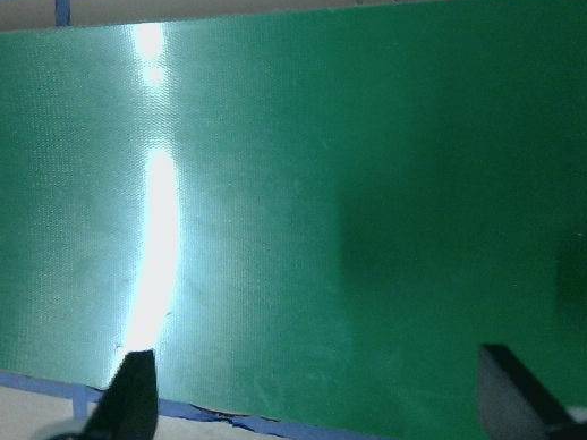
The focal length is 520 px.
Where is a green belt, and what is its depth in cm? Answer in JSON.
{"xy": [153, 226], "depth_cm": 21.0}
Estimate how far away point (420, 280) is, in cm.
18.0
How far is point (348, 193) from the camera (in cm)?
18.5
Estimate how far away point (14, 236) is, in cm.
23.1
